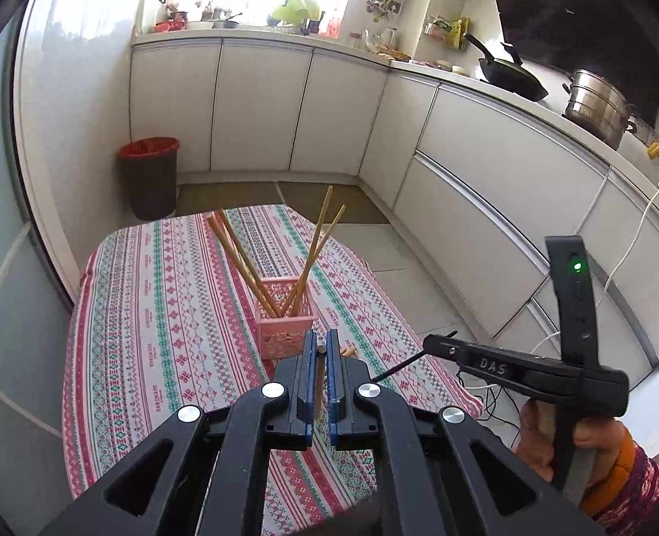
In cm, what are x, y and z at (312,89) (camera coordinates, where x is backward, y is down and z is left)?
(-106.2, -83.4, 7.6)

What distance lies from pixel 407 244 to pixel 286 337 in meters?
0.996

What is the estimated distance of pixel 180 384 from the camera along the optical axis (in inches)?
12.37

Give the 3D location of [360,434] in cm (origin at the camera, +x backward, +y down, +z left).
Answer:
(-6.8, 4.8, -0.9)

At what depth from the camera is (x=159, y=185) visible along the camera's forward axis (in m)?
0.878

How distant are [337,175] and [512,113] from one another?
1026mm

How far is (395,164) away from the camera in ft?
3.860

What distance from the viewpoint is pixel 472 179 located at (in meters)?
0.794

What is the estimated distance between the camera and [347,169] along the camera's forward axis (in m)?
1.457

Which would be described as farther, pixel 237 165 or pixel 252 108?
pixel 237 165

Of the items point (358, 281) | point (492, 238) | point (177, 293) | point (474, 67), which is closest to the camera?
point (177, 293)

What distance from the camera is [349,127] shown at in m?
1.267

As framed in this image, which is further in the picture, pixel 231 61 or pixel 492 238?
pixel 231 61

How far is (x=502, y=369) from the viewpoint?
124mm

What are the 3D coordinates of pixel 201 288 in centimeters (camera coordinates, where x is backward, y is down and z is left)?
(-45.1, 3.7, 23.2)

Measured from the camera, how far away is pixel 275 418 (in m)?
0.071

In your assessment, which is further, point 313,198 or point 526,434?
point 313,198

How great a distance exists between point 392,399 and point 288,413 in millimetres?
32

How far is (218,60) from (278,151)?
0.564 m

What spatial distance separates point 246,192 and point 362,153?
2.189 ft

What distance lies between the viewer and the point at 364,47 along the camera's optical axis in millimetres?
1252

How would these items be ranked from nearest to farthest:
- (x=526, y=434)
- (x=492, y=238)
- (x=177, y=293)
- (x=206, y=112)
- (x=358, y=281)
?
(x=526, y=434) → (x=177, y=293) → (x=358, y=281) → (x=492, y=238) → (x=206, y=112)

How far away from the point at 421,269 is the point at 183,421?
44.80 inches
